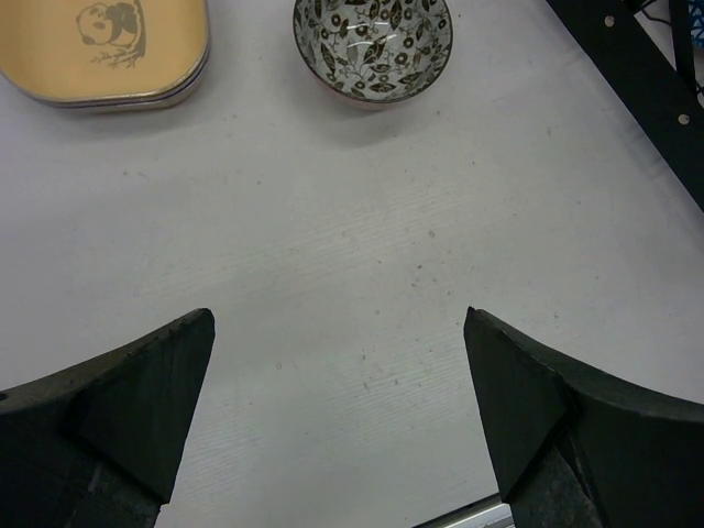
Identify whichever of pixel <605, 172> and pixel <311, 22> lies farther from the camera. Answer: pixel <605, 172>
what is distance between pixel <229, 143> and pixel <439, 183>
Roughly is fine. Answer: around 7 inches
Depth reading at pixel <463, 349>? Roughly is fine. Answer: around 14 inches
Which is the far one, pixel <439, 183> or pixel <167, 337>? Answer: pixel <439, 183>
